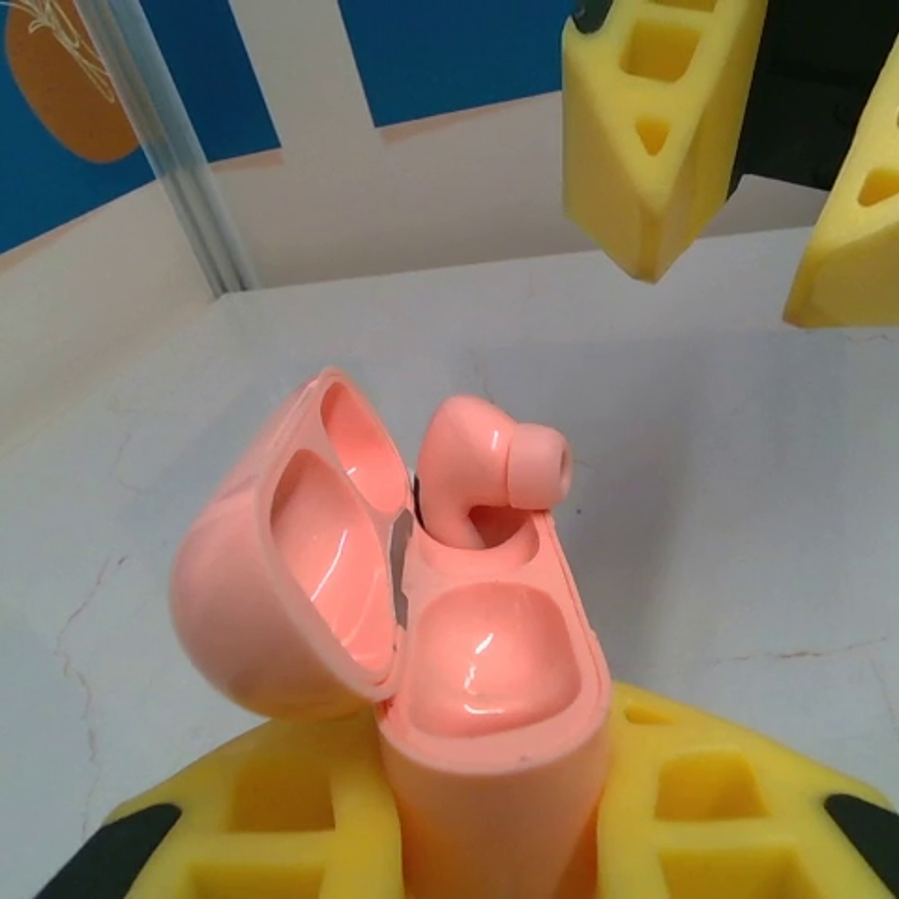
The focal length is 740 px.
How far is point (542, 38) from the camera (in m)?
0.619
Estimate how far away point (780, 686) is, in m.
0.255
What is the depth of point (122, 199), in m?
0.732
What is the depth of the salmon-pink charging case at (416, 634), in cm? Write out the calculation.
True span ≈ 4.5 cm
Edge pixels: (244, 459), (592, 813)
Span in pixels = √((592 − 244)² + (813 − 459)²) = 496 px
Depth = focal length × true span ÷ span in pixels = 740 × 4.5 ÷ 496 = 6.7 cm
